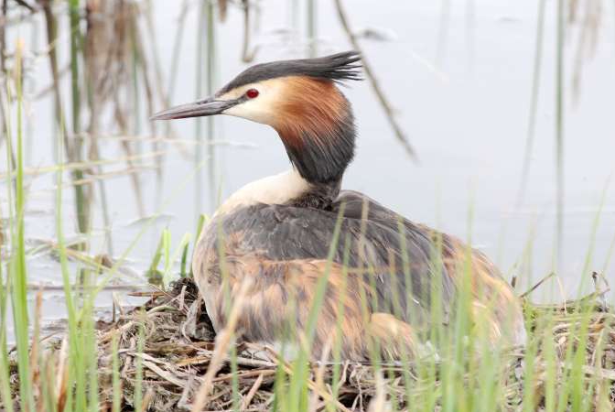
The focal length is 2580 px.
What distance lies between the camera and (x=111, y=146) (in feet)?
42.8

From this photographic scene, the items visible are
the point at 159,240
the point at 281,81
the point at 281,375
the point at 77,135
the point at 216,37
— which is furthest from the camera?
the point at 216,37

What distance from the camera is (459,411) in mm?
5130

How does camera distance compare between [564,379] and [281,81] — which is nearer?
[564,379]

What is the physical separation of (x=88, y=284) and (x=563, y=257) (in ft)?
15.1

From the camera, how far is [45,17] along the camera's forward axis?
1693cm

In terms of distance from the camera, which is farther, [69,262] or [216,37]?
[216,37]

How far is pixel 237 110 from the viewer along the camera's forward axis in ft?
30.4

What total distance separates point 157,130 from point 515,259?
333 centimetres

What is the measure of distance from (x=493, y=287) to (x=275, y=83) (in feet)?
4.16

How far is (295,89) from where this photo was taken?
29.7ft

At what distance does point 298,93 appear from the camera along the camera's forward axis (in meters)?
9.05

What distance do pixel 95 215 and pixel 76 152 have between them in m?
1.40

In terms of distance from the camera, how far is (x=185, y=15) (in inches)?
669

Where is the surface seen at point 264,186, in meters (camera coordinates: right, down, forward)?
(-0.15, -0.07, 9.32)

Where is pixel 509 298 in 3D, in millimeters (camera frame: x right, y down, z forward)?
(639, 294, 8166)

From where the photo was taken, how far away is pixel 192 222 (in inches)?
454

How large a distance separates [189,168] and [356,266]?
180 inches

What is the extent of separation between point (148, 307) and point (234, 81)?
859 mm

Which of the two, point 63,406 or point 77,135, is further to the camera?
point 77,135

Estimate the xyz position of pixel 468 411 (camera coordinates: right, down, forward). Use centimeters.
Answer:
(35, 44, 554)

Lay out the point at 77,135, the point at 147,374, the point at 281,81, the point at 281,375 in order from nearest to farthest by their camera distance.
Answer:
the point at 281,375 < the point at 147,374 < the point at 281,81 < the point at 77,135

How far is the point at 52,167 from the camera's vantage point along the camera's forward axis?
10.7m
